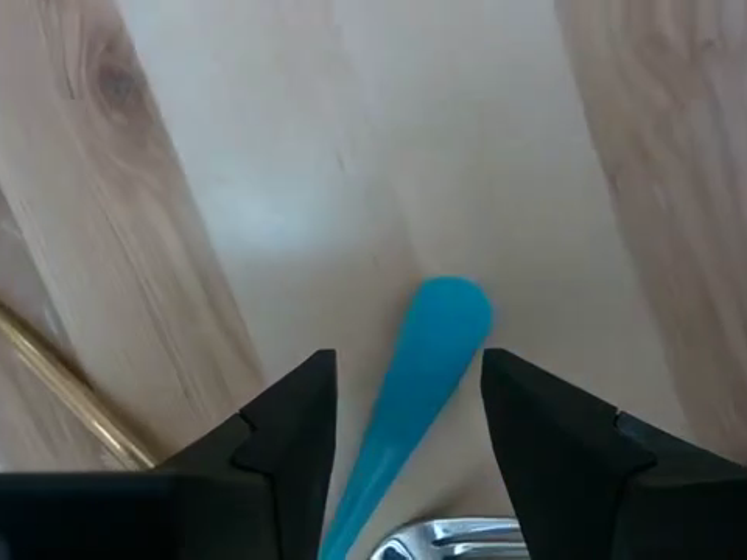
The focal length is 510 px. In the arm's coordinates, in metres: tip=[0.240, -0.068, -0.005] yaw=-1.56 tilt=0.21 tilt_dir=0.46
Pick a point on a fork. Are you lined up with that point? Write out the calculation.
Fork: at (425, 374)
Going straight down, the gripper lands at: (411, 369)
Offset right in the image ≈ 0.003 m
Offset up in the image ≈ -0.001 m
Image right, in the arm's axes = (cos(yaw), sin(yaw)) = (cos(-1.56), sin(-1.56)) = (0.011, -1.000)
Image up, in the arm's axes = (-sin(yaw), cos(yaw)) = (1.000, 0.011)
Move = offset right × image right + offset up × image up = 0.003 × (0.011, -1.000) + (-0.001) × (1.000, 0.011) = (-0.001, -0.003) m
Goal = tip + move = (0.240, -0.068) + (-0.001, -0.003) = (0.239, -0.071) m
Distance to move = √((-0.001)² + (-0.003)²) = 0.003 m
Lined up (within 0.02 m)? 0.003 < 0.02, so yes
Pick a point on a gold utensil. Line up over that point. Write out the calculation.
Gold utensil: at (56, 374)
Going straight down, the gripper lands at: (411, 369)
Offset right in the image ≈ -0.086 m
Offset up in the image ≈ -0.004 m
Image right, in the arm's axes = (cos(yaw), sin(yaw)) = (cos(-1.56), sin(-1.56)) = (0.011, -1.000)
Image up, in the arm's axes = (-sin(yaw), cos(yaw)) = (1.000, 0.011)
Move = offset right × image right + offset up × image up = -0.086 × (0.011, -1.000) + (-0.004) × (1.000, 0.011) = (-0.005, 0.086) m
Goal = tip + move = (0.240, -0.068) + (-0.005, 0.086) = (0.235, 0.018) m
Distance to move = √((-0.005)² + 0.086²) = 0.086 m
Lined up already (within 0.02 m)? 0.086 ≥ 0.02, so no
